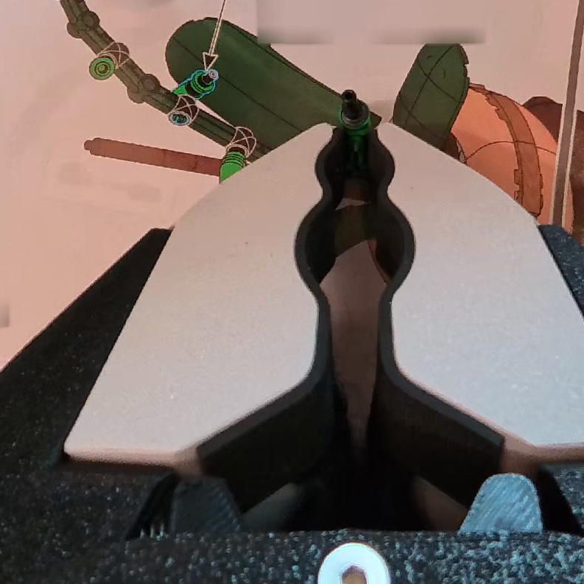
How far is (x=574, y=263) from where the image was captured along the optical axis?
0.08 metres

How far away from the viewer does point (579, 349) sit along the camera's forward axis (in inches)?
2.91

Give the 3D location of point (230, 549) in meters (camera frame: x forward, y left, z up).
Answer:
(0.059, 0.005, -0.021)

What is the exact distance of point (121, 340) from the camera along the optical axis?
82 mm

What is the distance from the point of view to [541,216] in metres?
0.14

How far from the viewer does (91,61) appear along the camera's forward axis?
0.480ft

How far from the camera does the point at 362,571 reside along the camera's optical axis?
0.190 feet

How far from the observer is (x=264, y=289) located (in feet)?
0.28

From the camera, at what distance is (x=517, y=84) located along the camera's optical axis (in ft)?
0.46

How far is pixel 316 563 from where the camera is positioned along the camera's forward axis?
5.7 centimetres
